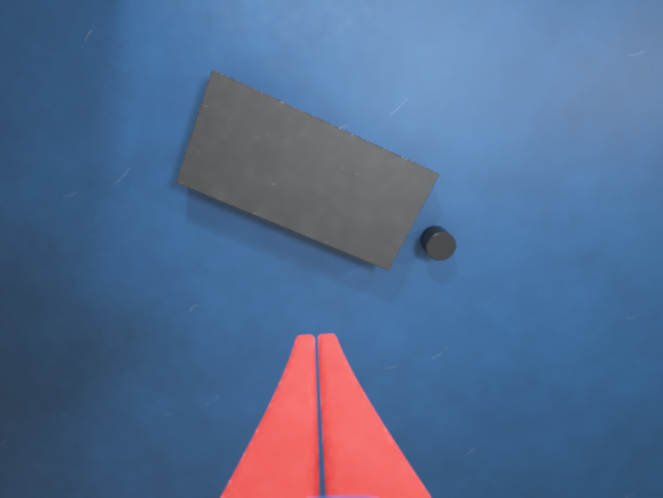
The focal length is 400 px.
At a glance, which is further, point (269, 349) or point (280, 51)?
point (269, 349)

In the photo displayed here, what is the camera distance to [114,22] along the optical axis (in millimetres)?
365

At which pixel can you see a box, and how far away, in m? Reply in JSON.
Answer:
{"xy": [303, 172], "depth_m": 0.377}

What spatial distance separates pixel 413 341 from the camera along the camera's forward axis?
1.591ft

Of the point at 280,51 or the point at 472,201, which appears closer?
the point at 280,51

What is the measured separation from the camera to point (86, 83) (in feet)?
1.25

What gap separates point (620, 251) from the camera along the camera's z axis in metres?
0.46

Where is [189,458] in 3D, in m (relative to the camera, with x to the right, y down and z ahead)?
(-0.191, 0.280, 0.531)

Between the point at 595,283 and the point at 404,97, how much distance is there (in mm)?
308

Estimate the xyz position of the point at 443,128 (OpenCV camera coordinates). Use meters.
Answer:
(0.113, -0.122, 0.406)

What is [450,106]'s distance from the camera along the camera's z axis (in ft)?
1.31

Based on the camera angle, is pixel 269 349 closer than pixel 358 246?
No

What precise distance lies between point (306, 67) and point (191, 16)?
114mm

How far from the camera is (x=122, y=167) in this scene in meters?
0.41

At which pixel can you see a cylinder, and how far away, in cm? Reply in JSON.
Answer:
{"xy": [437, 243], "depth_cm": 41.6}

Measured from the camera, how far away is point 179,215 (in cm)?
42.5

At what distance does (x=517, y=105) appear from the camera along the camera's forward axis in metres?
0.40

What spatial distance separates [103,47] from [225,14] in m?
0.12

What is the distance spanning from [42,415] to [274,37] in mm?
532
